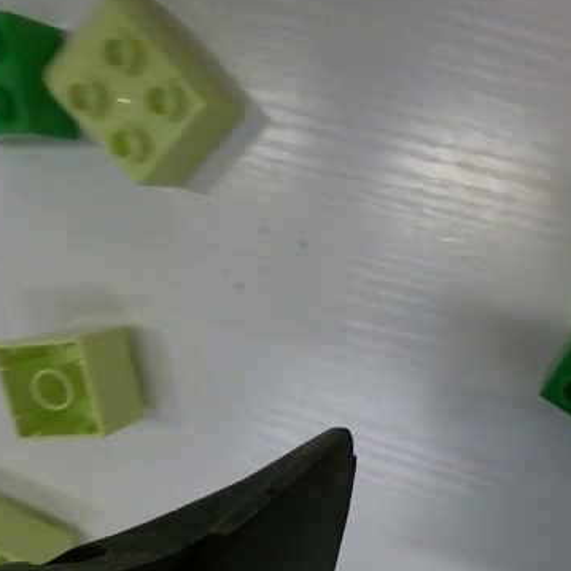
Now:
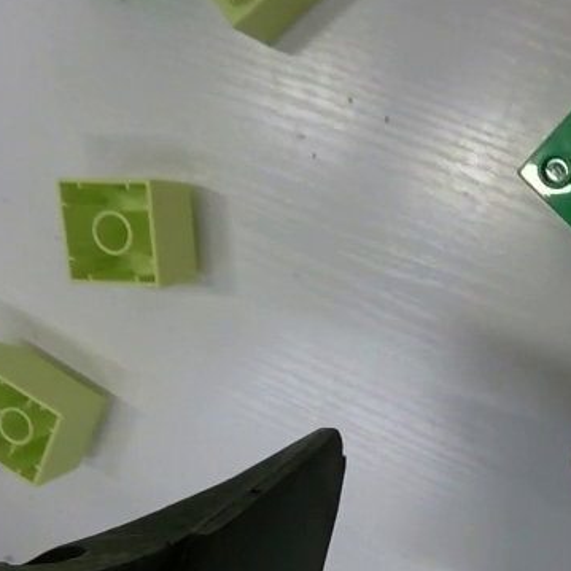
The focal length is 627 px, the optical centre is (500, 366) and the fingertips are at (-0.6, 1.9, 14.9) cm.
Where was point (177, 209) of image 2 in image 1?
[114, 356]
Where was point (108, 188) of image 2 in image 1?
[42, 348]
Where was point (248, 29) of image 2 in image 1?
[154, 182]
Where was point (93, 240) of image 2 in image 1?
[34, 400]
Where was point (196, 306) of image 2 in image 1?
[148, 439]
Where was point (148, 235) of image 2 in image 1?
[86, 388]
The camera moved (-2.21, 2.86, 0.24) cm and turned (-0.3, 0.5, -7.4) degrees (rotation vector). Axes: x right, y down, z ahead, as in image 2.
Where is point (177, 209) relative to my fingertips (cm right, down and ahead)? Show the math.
In image 1: (114, 356)
Lens distortion: small
Without the rotation = (114, 356) rotated by (0.3, -0.5, 7.4) degrees = (111, 302)
Shift in y = 302 - 209 = 93 px
Pixels from centre = 302 - 366 = -64 px
Depth = (focal length * move down - pixels from centre * move ahead) / shift = (627 * 2.86 - (-64) * 0.24) / 93 = (1793.22 - (-15.36)) / 93 = 1808.58 / 93 = 19.4 cm
Right of the camera ≈ -10.1 cm
Down from the camera ≈ -4.9 cm
Offset = (right, down, depth) - fingertips = (-10.1, -4.9, 19.4) - (-0.6, 1.9, 14.9) = (-9.5, -6.8, 4.5) cm
Would the fingertips close on that exact spot? no
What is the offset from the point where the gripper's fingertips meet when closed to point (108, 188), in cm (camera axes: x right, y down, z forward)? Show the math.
In image 1: (42, 348)
Lens distortion: small
Without the rotation = (42, 348) rotated by (0.3, -0.5, 7.4) degrees = (40, 285)
Shift in y = 285 - 188 = 97 px
Pixels from centre = 285 - 366 = -81 px
Depth = (focal length * move down - pixels from centre * move ahead) / shift = (627 * 2.86 - (-81) * 0.24) / 97 = (1793.22 - (-19.44)) / 97 = 1812.66 / 97 = 18.7 cm
Right of the camera ≈ -11.9 cm
Down from the camera ≈ -5.4 cm
Offset = (right, down, depth) - fingertips = (-11.9, -5.4, 18.7) - (-0.6, 1.9, 14.9) = (-11.3, -7.3, 3.8) cm
Would the fingertips close on that exact spot? no
